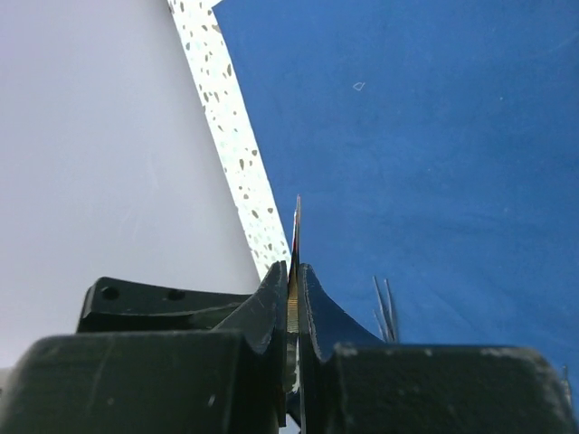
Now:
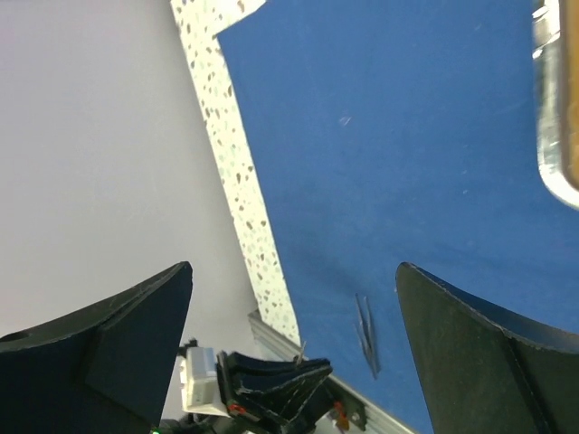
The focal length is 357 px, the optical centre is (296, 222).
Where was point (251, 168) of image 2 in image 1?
[256, 152]
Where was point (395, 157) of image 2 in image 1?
[417, 121]
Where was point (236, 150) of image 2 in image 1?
[238, 134]
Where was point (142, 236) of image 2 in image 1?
[144, 230]
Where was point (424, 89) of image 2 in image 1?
[450, 39]
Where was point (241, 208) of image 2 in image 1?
[245, 196]
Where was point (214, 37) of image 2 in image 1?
[210, 12]
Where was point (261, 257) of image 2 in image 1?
[268, 247]
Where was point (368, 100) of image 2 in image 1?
[384, 60]
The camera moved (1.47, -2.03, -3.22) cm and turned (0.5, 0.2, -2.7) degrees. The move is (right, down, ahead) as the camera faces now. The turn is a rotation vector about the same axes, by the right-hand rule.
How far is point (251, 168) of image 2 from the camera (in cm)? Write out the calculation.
Same point in image 1: (256, 152)
Lens distortion: small
Without the rotation = (256, 152) rotated by (-0.5, -0.2, 2.7) degrees = (258, 153)
Shift in y = 153 − 168 = -15 px
Pixels from centre = 153 − 222 = -69 px
Depth = (focal length × move down − pixels from centre × move ahead) ÷ shift = (357 × (-2.03) − (-69) × (-3.22)) ÷ (-15) = (-724.71 − 222.18) ÷ (-15) = -946.89 ÷ (-15) = 63.1 cm
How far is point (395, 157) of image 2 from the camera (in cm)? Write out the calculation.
Same point in image 1: (417, 121)
Lens distortion: small
Without the rotation = (417, 121) rotated by (-0.5, -0.2, 2.7) degrees = (420, 130)
Shift in y = 130 − 157 = -27 px
Pixels from centre = 130 − 222 = -92 px
Depth = (focal length × move down − pixels from centre × move ahead) ÷ shift = (357 × (-2.03) − (-92) × (-3.22)) ÷ (-27) = (-724.71 − 296.24) ÷ (-27) = -1020.95 ÷ (-27) = 37.8 cm
